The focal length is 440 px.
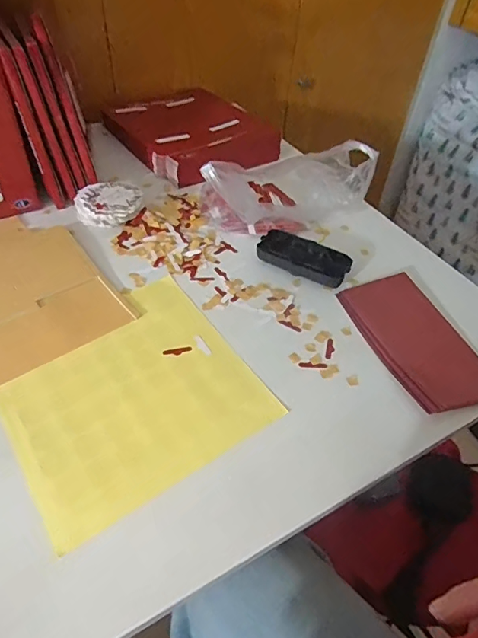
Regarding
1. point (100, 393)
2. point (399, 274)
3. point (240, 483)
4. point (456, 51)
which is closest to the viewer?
point (240, 483)

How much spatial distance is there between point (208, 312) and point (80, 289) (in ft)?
0.479

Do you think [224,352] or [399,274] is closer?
[224,352]

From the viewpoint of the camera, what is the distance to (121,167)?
0.712 metres

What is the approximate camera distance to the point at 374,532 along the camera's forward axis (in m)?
0.611

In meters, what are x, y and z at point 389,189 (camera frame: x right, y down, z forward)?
(0.480, -0.412, 1.413)

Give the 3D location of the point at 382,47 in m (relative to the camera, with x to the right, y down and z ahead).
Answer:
(0.371, -0.702, 1.145)

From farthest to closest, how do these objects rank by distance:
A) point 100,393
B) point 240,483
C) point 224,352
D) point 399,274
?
point 399,274
point 224,352
point 100,393
point 240,483

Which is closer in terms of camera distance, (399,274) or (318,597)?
(318,597)

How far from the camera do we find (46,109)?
518 millimetres

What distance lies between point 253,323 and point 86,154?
1.048 ft

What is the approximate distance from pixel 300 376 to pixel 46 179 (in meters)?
0.411

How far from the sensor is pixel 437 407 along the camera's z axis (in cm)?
40.6

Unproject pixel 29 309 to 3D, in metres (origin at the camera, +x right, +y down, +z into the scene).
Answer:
(-0.222, -0.010, 0.469)

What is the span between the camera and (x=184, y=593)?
32.3 centimetres

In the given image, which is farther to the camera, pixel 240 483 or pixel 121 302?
pixel 121 302

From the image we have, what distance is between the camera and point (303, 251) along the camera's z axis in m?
0.558

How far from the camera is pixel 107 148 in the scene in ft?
2.426

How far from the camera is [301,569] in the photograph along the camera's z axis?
1.302 feet

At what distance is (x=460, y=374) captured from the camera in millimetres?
447

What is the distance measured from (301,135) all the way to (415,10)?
0.435m

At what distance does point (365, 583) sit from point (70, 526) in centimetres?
42.6
